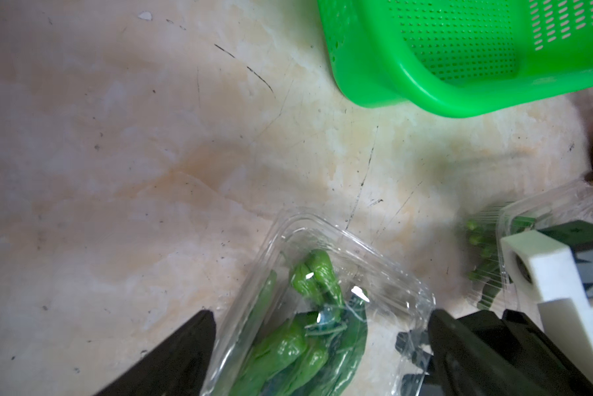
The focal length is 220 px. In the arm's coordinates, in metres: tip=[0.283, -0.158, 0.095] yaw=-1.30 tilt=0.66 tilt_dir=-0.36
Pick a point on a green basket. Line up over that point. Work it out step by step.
Green basket: at (469, 58)
Spot straight below the gripper: (274, 270)
Error right in the image ~ 0.227 m
Error up in the image ~ 0.209 m
Image right, in the arm's axes = (cos(yaw), sin(yaw)) = (cos(-1.30), sin(-1.30)) = (0.267, -0.964)
Image up, in the arm's axes = (-sin(yaw), cos(yaw)) = (0.964, 0.267)
Move = error right * image right + error up * image up = 0.227 * (0.267, -0.964) + 0.209 * (0.964, 0.267) = (0.262, -0.163) m
Target = tip + move = (0.283, -0.158) + (0.262, -0.163) = (0.545, -0.321) m
Distance to move = sqrt(0.262**2 + (-0.163)**2) = 0.309 m
Lined up before the move (within 0.02 m)? 0.309 >= 0.02, so no
